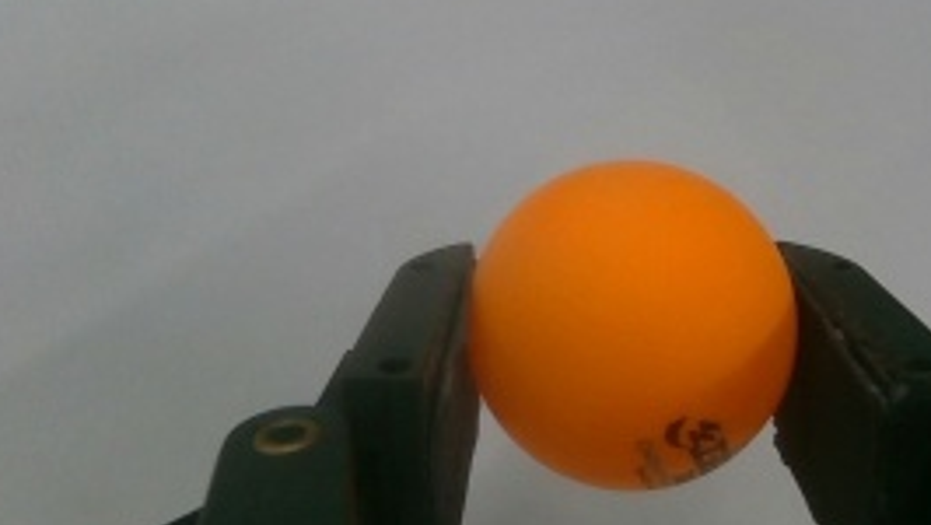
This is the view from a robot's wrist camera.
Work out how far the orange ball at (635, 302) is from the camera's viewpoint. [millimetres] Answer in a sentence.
From where the picture was taken, the orange ball at (635, 302) is about 68 millimetres away.
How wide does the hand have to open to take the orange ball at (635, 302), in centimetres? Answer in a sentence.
The breadth of the orange ball at (635, 302) is about 3.4 centimetres.
